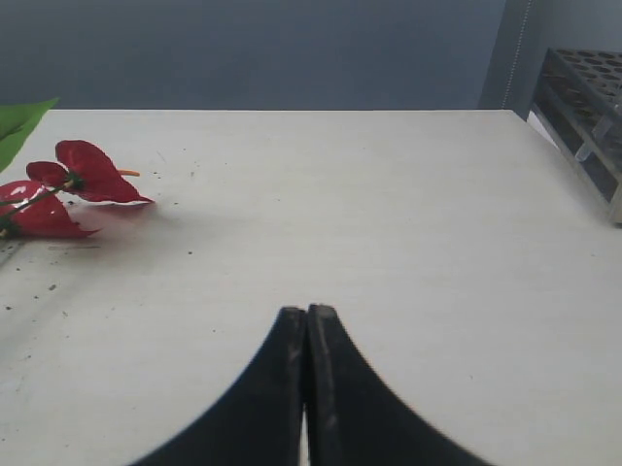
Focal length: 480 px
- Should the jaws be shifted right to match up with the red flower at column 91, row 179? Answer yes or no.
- No.
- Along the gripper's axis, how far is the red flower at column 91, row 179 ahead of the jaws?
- 30.2 cm.
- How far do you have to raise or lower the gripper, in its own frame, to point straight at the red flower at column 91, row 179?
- Down 4.7 cm.
